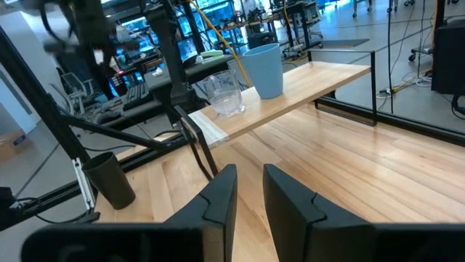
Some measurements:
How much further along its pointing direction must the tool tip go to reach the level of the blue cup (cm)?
40.3
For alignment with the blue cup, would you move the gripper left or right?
right
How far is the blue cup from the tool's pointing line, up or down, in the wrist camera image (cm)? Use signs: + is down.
-2.0
